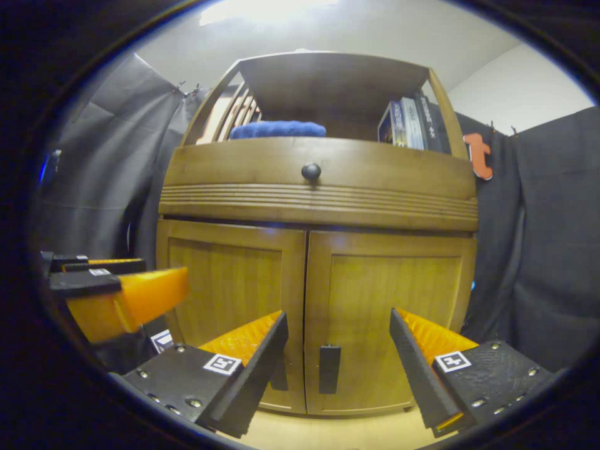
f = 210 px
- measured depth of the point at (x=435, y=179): 9.2 inches
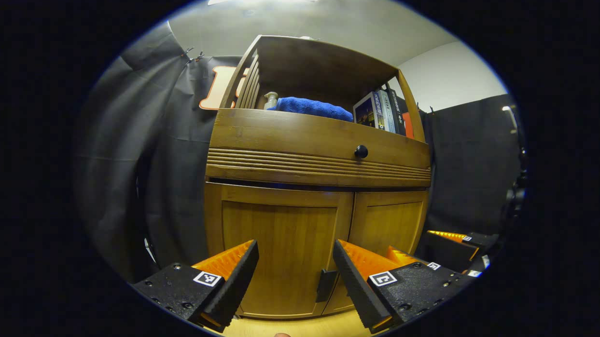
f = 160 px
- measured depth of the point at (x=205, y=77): 21.6 inches
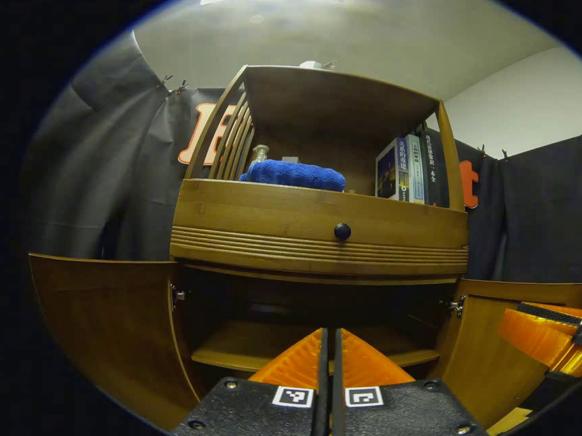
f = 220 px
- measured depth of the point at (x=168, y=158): 27.1 inches
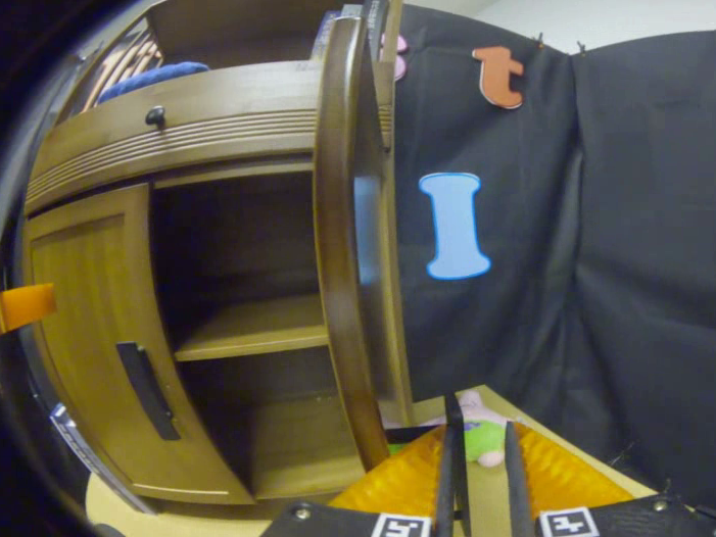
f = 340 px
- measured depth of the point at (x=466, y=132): 29.7 inches
